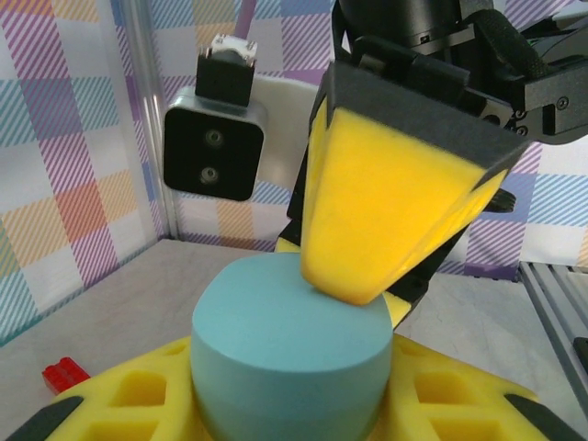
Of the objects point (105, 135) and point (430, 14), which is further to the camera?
point (105, 135)

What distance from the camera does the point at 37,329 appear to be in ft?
1.734

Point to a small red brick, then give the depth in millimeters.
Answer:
(64, 375), 414 millimeters

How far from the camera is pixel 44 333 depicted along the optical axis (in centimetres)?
51.9

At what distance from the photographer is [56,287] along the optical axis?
1.958 feet

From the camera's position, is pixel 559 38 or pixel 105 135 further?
pixel 105 135

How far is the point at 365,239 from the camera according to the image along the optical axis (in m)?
0.070

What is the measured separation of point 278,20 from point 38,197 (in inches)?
19.61

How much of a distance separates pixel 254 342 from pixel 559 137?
0.201 m

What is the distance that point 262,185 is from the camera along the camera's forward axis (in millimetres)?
767

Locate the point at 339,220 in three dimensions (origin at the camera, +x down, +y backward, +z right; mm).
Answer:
(0, -71, 10)

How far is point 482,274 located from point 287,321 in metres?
0.722

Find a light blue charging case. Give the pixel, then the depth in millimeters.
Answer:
(286, 344), 60 millimeters

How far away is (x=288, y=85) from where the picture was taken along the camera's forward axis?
0.153m

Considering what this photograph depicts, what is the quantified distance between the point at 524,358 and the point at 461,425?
48.0cm

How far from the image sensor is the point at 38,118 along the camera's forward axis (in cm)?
55.0

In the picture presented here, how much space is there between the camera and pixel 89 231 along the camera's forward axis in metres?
0.656

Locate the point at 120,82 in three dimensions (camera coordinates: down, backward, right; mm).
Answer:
(-273, -701, -329)

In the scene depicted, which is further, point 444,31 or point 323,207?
point 444,31
